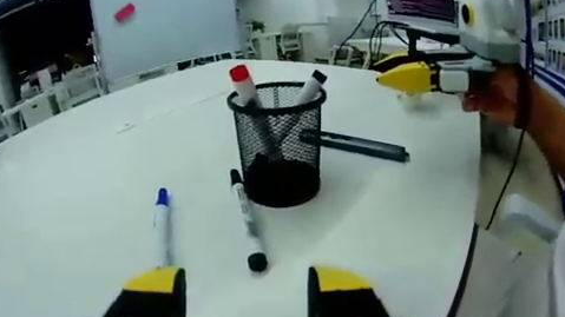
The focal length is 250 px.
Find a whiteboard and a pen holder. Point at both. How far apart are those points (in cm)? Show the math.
Whiteboard: at (183, 20), depth: about 124.6 cm
Pen holder: at (280, 163), depth: about 20.5 cm
Offset in the image plane: about 84.0 cm
Depth offset = 124.6 - 20.5 = 104.1 cm
Straight-line distance = sqrt(offset in the image plane^2 + depth offset^2) = sqrt(84.0^2 + 104.1^2) = 133.8 cm
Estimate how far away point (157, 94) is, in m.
0.74
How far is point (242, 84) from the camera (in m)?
0.18
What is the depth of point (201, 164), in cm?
31.8
